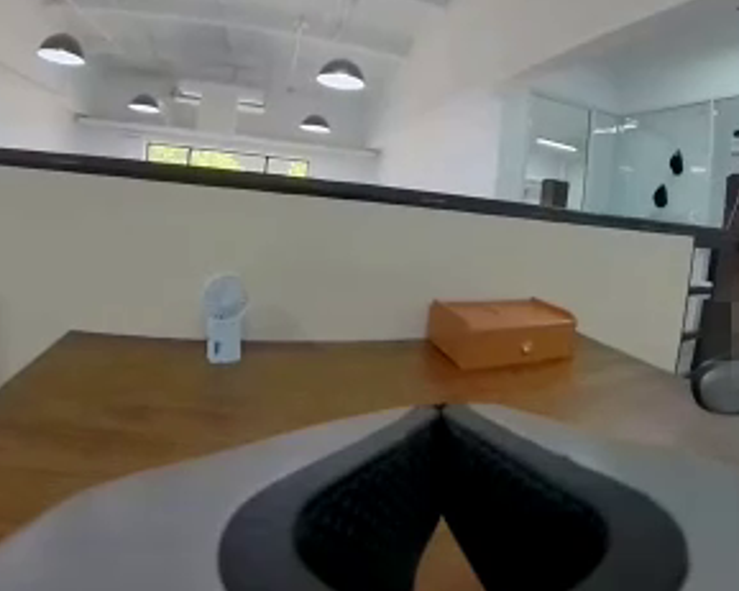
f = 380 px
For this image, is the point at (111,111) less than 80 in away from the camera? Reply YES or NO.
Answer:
NO
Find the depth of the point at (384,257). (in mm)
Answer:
Estimated at 691 mm.
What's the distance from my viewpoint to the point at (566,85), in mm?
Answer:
That's 3389 mm.
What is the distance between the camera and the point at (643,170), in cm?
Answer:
Maybe 348.8 cm.
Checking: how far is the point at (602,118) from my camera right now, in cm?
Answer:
Its depth is about 366.9 cm.
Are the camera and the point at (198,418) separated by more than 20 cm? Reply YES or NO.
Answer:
YES
